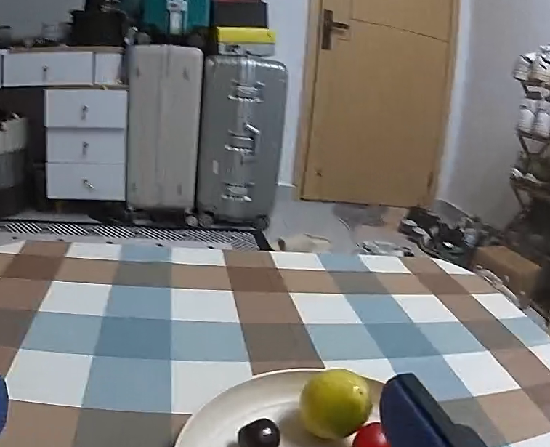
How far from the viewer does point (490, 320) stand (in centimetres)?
49.8

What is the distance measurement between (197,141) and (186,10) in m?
0.55

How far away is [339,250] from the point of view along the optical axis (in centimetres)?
190.3

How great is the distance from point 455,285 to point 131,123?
57.87 inches

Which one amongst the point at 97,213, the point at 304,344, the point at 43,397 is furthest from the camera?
the point at 97,213

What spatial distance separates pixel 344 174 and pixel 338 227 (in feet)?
1.68

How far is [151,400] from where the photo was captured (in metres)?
0.30

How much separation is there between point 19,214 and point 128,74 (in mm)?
772

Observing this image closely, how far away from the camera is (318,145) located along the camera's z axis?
2487 millimetres

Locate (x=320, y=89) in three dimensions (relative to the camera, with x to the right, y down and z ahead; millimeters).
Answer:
(262, -731, 2375)

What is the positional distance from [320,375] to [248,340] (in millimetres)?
124

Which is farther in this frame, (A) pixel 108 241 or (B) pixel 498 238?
(B) pixel 498 238

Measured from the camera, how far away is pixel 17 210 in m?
1.70

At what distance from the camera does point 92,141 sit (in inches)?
66.36

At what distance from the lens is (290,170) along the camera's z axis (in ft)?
8.17

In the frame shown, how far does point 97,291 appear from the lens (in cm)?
42.7

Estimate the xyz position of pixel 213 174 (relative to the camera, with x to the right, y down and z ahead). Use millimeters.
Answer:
(-254, -207, 1845)

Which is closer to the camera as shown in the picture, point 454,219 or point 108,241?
point 108,241

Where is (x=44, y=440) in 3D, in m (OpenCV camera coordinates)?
(-0.143, 0.140, 0.235)

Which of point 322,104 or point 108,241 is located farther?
point 322,104

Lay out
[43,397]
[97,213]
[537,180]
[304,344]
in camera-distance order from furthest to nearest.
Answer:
[97,213] → [537,180] → [304,344] → [43,397]

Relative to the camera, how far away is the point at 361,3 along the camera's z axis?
2.27 metres

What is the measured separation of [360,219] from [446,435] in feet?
7.64
